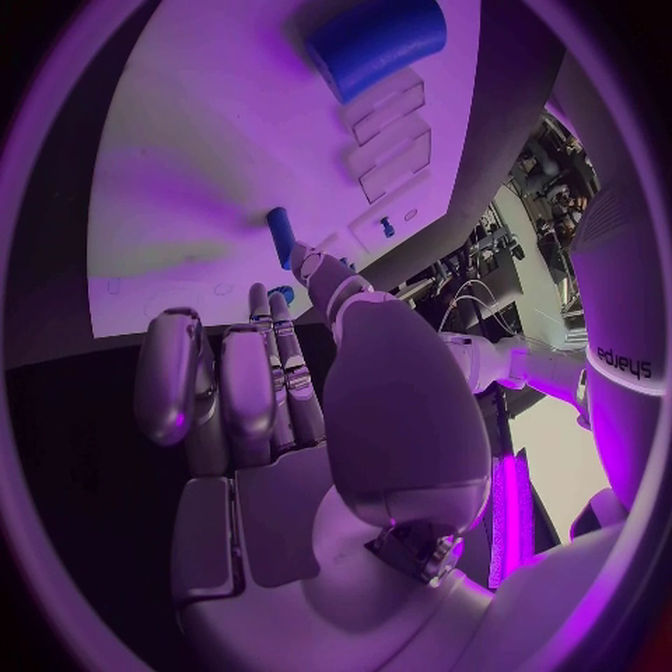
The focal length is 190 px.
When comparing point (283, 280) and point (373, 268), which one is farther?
point (373, 268)

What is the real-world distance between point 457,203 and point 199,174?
0.399 meters

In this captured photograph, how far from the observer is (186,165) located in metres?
0.074

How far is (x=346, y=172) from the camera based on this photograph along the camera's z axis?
0.141 m

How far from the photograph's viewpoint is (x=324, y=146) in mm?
110

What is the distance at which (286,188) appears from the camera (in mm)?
130

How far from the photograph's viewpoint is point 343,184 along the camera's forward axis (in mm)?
152

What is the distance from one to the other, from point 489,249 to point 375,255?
154.9 cm

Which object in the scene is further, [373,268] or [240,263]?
[373,268]

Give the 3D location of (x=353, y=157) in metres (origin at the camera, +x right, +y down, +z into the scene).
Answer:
(0.018, -0.114, 0.124)

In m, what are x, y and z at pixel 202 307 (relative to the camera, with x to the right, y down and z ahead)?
(-0.165, -0.029, 0.206)

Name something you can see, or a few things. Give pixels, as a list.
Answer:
- large blue cylinder (375, 42)

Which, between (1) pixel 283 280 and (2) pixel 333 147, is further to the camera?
(1) pixel 283 280

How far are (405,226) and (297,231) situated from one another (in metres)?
0.187

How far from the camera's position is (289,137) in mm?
94

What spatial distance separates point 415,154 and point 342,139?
6.3cm

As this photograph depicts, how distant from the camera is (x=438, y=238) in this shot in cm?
42.2

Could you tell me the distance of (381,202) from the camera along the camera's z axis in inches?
7.53
